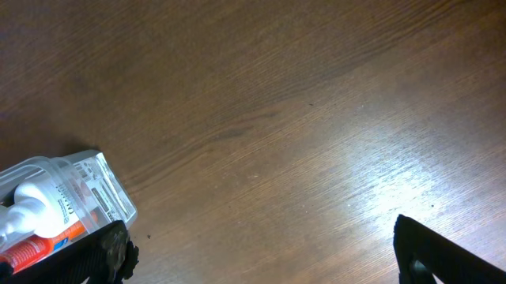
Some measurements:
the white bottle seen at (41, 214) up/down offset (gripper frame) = down by 94 mm
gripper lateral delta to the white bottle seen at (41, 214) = left by 202 mm
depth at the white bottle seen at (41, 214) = 244 mm
